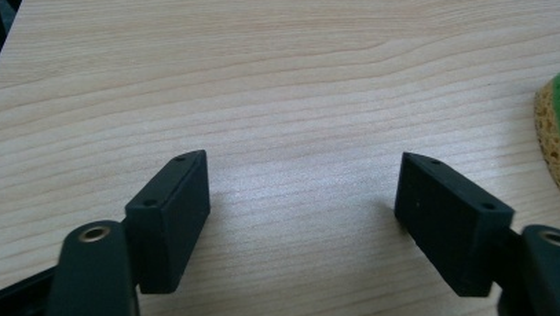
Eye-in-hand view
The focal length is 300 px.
Q: I need to know: is the surface at x=512, y=283 nearer the camera than the surface at x=526, y=147 is? Return a boolean.
A: true
Q: In this picture, how far from the camera is the surface at x=307, y=85? Tell me briefly.
A: Around 13.5 cm.
Q: Say whether the surface at x=256, y=215 sits closer to the lens than the surface at x=158, y=231 does. Return a boolean.
A: false
Q: How far does the surface at x=215, y=79 lie from the point of view of this shot? Tell me briefly.
A: Estimated at 13.7 cm.
